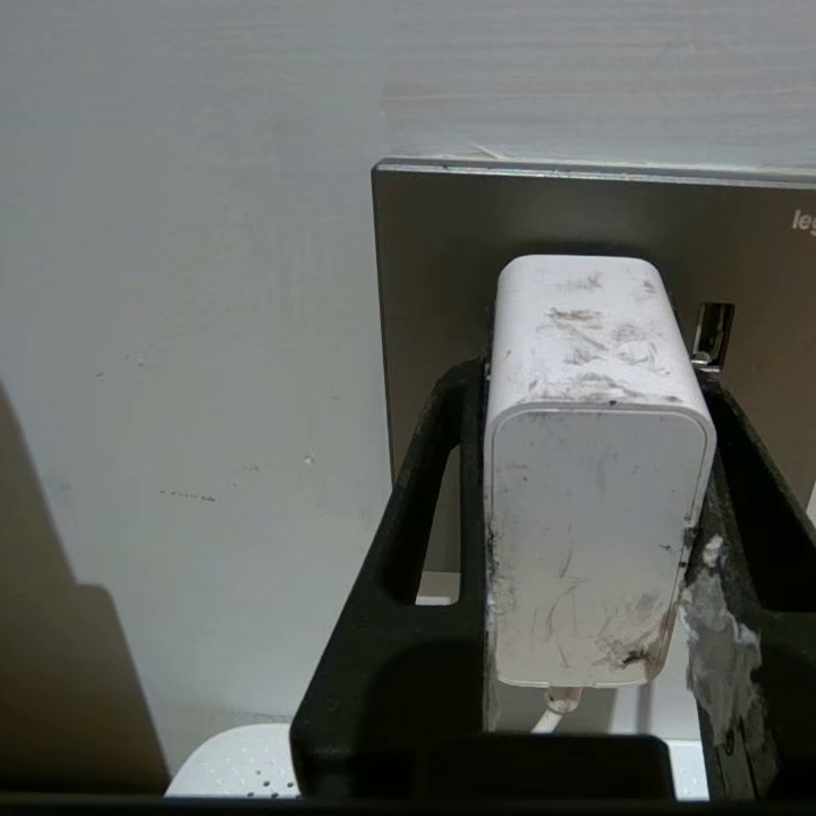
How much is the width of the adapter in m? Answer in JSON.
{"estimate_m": 0.030}
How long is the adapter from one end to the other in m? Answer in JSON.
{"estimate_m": 0.071}
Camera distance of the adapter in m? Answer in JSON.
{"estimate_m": 0.097}
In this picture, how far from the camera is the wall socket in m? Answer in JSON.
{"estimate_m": 0.132}
